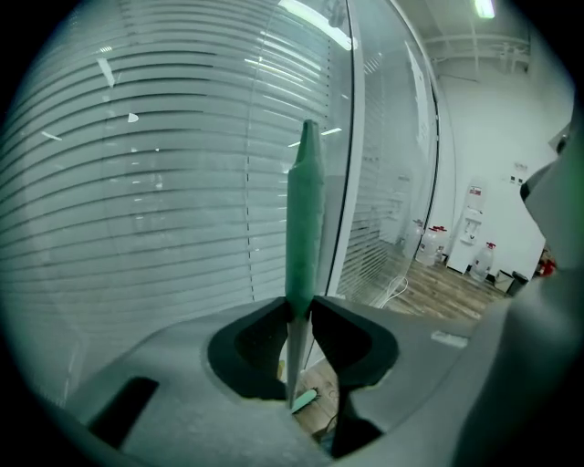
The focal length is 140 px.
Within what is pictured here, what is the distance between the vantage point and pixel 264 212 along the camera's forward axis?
0.20m

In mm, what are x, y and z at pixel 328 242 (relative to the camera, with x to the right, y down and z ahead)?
(70, 23, 286)

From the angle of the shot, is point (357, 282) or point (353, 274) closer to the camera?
point (353, 274)

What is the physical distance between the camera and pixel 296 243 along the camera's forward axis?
9.3 centimetres

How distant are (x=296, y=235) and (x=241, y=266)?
152mm

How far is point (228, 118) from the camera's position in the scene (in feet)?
0.43

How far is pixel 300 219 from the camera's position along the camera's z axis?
9.0 centimetres

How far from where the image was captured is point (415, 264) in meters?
1.44

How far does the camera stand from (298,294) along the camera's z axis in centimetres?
9.6

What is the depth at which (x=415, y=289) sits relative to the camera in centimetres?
101.9

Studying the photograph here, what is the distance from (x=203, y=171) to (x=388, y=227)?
59.4 cm

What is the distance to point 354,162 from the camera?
22.0cm

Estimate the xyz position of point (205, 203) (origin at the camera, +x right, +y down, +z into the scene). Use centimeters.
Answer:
(-11.0, -3.4, 15.1)

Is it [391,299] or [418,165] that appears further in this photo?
[391,299]

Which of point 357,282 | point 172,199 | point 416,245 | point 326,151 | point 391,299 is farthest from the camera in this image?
point 416,245

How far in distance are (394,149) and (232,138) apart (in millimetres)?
480

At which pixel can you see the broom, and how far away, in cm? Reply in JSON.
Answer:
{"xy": [306, 245], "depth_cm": 9.2}

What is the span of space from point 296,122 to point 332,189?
136 mm
